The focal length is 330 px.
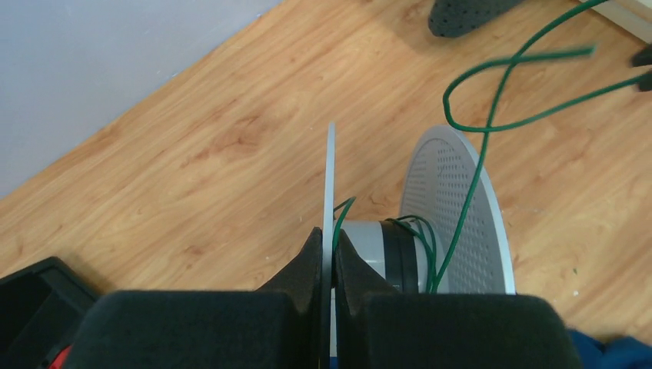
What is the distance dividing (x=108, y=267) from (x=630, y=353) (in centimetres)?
60.9

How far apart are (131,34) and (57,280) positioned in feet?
1.022

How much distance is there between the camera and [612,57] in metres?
0.446

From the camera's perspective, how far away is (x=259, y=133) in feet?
1.518

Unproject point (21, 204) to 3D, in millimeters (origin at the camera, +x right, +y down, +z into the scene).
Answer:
(-441, 23, 465)

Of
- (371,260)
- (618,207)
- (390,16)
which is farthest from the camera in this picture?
(390,16)

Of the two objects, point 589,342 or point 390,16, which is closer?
point 589,342

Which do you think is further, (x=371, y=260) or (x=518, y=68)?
(x=518, y=68)

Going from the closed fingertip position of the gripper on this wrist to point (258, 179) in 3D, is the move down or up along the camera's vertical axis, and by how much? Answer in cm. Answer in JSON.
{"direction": "up", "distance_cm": 3.0}

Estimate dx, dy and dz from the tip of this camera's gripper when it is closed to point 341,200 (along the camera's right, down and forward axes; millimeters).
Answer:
(13, -2, 280)

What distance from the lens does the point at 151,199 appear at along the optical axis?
1.481 feet

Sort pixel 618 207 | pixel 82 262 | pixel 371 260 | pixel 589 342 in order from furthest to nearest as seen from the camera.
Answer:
pixel 82 262
pixel 618 207
pixel 589 342
pixel 371 260

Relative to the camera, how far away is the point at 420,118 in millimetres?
448

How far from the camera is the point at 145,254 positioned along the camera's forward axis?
0.433 meters

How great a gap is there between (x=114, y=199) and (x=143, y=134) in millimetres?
99

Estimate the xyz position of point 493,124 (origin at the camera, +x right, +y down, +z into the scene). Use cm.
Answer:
(21.5, -8.3, 43.7)

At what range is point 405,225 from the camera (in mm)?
197

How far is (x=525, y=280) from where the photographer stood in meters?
0.387

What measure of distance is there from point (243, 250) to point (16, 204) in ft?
1.122

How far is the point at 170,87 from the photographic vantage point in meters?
0.492

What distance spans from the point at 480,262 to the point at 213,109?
438 millimetres

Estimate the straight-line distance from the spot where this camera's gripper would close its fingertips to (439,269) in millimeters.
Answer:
65

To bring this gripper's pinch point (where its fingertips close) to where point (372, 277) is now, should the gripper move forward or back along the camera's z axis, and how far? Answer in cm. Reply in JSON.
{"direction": "back", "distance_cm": 6.1}

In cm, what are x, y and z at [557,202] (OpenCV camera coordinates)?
(27.9, 1.8, 40.6)

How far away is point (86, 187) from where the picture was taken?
1.521ft

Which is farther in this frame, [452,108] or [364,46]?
[364,46]

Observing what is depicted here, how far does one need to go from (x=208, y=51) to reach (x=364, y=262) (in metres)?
0.504
